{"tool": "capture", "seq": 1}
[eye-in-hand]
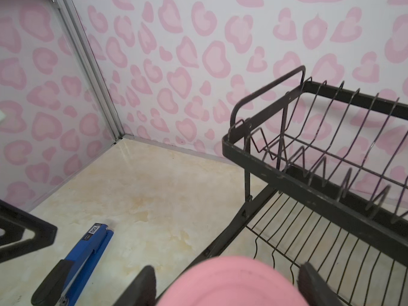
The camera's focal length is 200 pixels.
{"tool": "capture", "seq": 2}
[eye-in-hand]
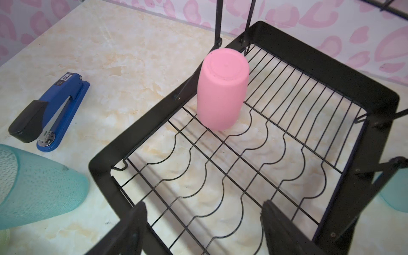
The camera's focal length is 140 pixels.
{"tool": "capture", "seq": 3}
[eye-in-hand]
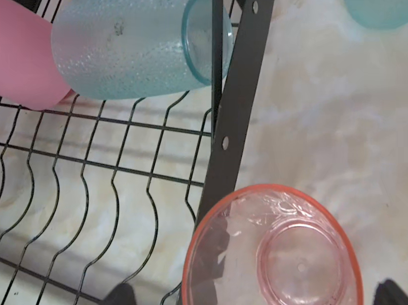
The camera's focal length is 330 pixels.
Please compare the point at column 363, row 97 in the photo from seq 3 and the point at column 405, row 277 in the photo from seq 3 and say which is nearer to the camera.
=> For the point at column 363, row 97 in the photo from seq 3 versus the point at column 405, row 277 in the photo from seq 3, closer to the camera is the point at column 405, row 277 in the photo from seq 3.
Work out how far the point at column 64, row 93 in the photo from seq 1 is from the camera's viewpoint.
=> The distance from the camera to the point at column 64, row 93 in the photo from seq 1 is 24.3 inches.
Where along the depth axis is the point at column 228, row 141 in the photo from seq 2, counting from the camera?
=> The point at column 228, row 141 in the photo from seq 2 appears at a camera distance of 10.3 inches.
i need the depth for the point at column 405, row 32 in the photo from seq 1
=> The distance between the lens and the point at column 405, row 32 in the photo from seq 1 is 11.4 inches.
